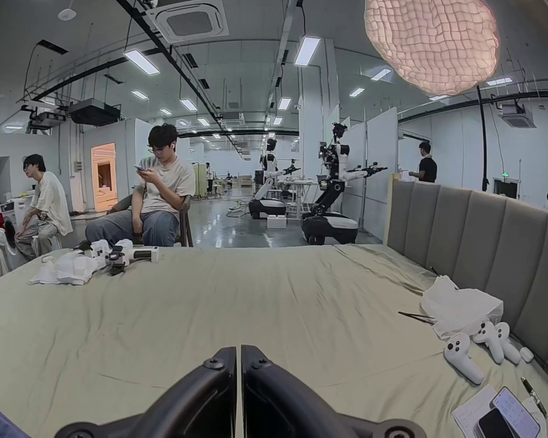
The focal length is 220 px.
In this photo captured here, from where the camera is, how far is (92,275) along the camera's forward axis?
0.63m

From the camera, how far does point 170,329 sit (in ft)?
1.37

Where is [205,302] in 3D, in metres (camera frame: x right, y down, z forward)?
(-0.181, 0.222, 0.544)

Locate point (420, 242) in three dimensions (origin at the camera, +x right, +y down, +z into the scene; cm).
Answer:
(64.3, 7.8, 84.4)

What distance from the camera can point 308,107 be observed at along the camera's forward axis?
574.5cm

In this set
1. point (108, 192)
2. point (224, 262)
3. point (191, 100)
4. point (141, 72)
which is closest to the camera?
point (224, 262)

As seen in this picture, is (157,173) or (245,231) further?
(245,231)

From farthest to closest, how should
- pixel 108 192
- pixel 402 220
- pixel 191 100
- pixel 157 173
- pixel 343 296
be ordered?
pixel 191 100
pixel 108 192
pixel 157 173
pixel 402 220
pixel 343 296

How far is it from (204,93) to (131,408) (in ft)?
28.05

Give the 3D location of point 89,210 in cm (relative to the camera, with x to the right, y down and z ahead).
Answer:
(-590.8, -49.7, 556.2)

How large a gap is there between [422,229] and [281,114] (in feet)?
23.87

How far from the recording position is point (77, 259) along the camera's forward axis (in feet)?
2.04

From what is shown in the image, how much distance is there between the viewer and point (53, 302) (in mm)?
416

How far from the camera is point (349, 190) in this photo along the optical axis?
4.09m

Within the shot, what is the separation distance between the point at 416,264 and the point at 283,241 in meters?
2.13

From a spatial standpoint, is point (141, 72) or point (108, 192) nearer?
point (141, 72)

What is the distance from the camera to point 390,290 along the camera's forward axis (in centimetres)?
64.2

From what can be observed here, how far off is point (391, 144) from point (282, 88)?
5.27 m

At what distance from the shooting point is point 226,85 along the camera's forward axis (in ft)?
22.82

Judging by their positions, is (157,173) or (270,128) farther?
(270,128)

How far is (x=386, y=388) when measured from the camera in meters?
0.28

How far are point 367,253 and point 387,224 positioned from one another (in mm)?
266

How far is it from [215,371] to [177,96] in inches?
336.06
